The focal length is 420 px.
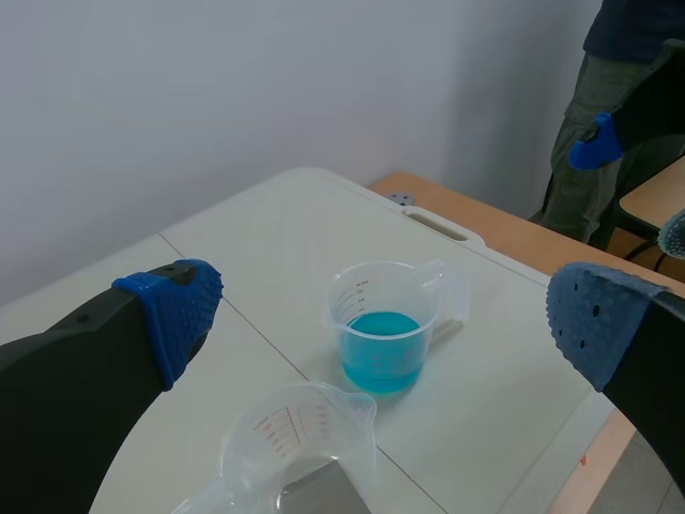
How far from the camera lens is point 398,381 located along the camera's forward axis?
1.175ft

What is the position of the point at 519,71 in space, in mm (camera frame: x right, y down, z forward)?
(542, -605, 1300)

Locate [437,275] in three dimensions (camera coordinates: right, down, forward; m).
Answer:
(0.081, 0.009, 0.372)

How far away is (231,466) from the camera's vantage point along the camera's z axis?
0.870 ft

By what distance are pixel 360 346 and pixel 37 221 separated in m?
0.55

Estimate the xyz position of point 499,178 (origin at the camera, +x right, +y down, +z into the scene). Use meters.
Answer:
(0.554, -0.314, 1.515)

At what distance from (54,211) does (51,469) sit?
67.5 cm

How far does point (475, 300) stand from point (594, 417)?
0.15 meters

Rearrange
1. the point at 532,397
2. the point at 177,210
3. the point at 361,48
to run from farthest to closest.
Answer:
the point at 361,48 → the point at 177,210 → the point at 532,397

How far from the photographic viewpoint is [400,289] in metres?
0.39

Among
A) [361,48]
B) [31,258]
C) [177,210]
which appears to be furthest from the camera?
[361,48]

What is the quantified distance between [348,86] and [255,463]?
78.0 centimetres

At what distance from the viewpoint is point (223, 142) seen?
0.75 meters

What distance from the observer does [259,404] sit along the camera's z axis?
0.940ft

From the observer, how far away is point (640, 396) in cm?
8.1

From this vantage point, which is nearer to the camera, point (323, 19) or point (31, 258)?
point (31, 258)

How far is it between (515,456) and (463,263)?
0.750 feet

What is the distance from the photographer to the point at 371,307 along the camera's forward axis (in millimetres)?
403

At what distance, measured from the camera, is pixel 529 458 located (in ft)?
1.04

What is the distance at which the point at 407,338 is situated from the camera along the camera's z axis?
0.32 meters

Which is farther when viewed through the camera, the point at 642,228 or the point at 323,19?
the point at 642,228

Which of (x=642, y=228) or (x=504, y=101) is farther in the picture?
(x=504, y=101)

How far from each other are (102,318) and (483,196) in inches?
60.58
